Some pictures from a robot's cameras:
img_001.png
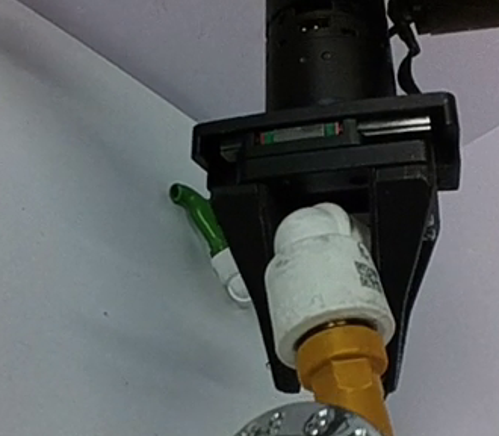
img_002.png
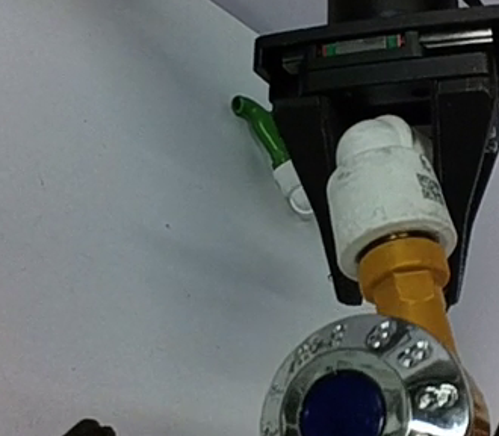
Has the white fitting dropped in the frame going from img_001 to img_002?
No.
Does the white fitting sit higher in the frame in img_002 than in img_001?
Yes.
